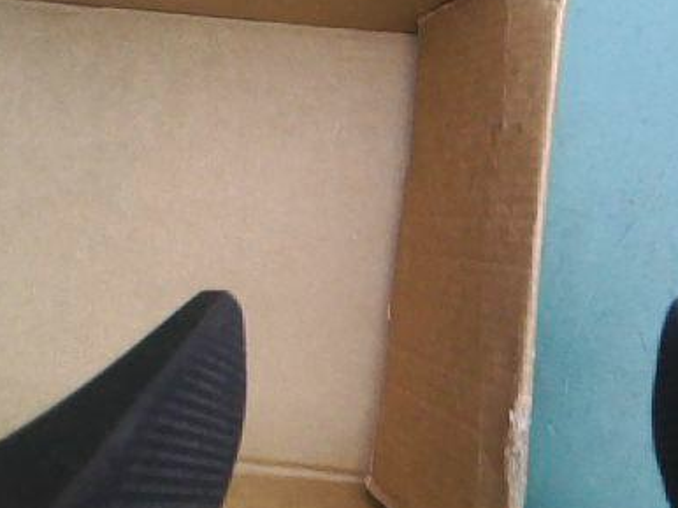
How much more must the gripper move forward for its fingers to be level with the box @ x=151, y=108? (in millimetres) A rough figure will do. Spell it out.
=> one hundred ninety-nine millimetres
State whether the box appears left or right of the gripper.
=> left
